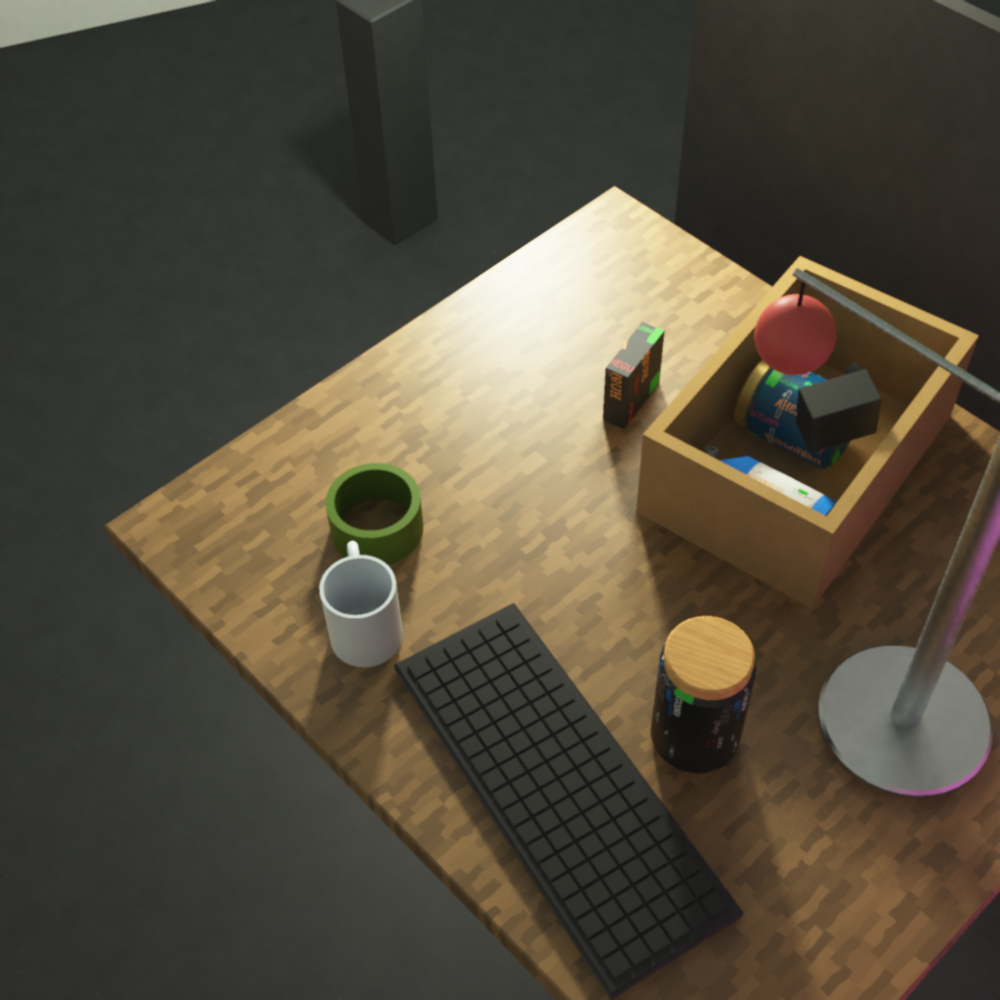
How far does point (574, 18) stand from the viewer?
3.327 m

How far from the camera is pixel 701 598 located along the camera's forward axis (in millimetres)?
1356

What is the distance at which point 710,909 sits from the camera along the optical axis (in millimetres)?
1149

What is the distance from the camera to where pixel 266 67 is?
3234 mm

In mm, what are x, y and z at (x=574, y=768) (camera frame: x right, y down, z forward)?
(65, 234, 1233)

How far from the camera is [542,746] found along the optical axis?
124.3cm

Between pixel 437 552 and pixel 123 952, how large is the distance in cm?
93.7

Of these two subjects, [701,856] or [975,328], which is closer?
[701,856]

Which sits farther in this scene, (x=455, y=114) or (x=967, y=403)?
(x=455, y=114)

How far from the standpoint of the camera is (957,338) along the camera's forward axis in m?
1.398

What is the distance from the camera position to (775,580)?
1.353m

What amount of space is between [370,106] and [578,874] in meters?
1.804

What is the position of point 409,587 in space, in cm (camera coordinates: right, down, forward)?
(-8.8, 8.5, 137.1)

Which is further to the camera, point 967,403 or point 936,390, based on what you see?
point 967,403

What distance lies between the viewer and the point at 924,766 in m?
1.227

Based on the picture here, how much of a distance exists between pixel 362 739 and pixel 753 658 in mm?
362

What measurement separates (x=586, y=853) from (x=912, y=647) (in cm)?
36.7
